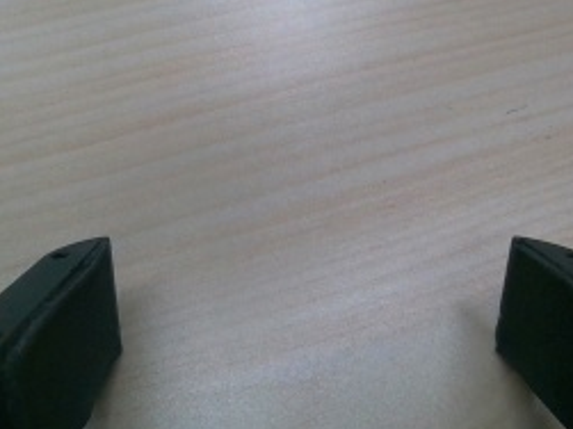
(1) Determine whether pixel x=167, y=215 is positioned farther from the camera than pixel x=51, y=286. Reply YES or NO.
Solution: YES
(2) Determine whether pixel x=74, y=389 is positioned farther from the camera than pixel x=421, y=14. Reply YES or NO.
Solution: NO
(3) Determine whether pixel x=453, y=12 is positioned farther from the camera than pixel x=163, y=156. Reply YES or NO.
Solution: YES
